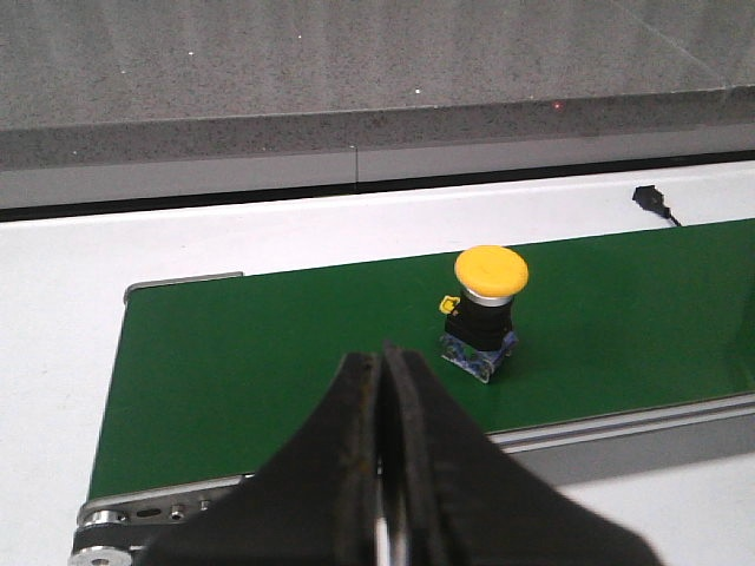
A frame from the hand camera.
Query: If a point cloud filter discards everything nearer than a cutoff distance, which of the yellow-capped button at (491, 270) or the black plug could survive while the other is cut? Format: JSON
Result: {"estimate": "the black plug"}
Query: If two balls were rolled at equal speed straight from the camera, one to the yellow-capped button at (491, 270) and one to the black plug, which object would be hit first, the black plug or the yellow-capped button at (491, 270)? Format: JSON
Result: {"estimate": "the yellow-capped button"}
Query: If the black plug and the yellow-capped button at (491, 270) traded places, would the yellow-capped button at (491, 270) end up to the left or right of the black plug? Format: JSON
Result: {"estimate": "right"}
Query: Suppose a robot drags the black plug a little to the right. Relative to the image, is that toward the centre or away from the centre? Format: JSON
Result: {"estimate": "away from the centre"}
